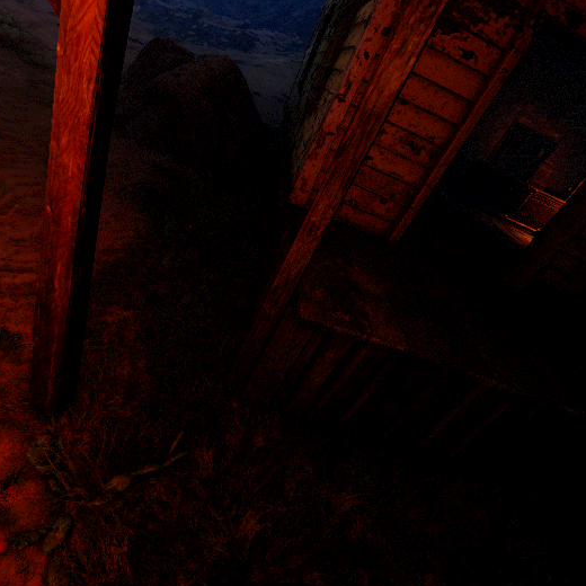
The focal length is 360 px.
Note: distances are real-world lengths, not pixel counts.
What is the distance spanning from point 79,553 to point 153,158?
5879 millimetres

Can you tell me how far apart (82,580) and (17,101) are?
692 cm

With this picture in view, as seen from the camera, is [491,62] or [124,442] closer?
[124,442]

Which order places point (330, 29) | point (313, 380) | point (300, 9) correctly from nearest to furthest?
point (313, 380) < point (330, 29) < point (300, 9)

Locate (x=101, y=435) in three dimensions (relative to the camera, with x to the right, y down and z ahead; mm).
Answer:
(-1149, 851, 2103)

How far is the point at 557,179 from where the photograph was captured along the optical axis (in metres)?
11.9

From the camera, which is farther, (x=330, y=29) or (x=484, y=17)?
(x=330, y=29)

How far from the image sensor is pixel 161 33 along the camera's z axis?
23169 mm

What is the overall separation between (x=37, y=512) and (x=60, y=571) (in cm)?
39

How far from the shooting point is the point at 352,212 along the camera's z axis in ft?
13.0

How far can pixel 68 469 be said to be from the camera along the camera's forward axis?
191cm

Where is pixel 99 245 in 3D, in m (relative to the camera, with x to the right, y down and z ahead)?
(-1.97, -0.49, 3.51)

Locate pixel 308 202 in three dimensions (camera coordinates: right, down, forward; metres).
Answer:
(0.15, -0.98, 3.86)

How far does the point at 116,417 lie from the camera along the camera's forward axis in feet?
7.29

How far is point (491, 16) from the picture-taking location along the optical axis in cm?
304

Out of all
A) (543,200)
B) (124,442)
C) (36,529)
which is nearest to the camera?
(36,529)

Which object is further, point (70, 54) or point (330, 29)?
point (330, 29)

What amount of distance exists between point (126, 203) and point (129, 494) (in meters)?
3.63

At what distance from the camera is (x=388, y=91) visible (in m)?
1.68

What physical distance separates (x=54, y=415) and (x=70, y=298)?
3.00ft

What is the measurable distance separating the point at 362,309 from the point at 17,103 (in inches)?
258

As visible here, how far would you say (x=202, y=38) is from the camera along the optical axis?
24.7 meters

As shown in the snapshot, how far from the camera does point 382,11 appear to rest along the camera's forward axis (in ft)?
9.72
